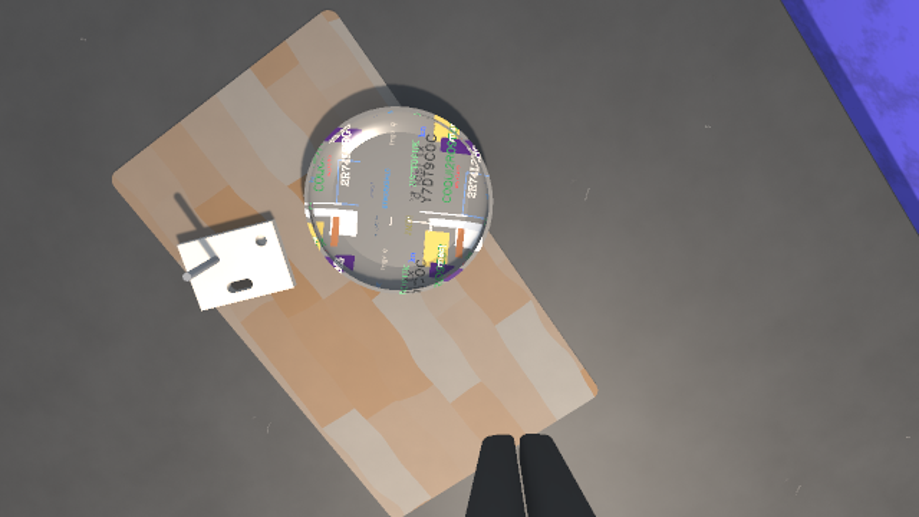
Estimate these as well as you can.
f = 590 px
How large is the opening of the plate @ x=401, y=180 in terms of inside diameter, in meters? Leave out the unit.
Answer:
0.134
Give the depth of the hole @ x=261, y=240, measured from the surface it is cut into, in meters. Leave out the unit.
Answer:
0.006
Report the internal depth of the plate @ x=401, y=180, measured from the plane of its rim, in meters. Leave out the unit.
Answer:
0.013
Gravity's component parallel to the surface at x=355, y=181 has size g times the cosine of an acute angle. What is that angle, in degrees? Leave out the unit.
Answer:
90
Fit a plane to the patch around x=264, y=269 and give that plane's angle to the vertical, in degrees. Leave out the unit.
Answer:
90
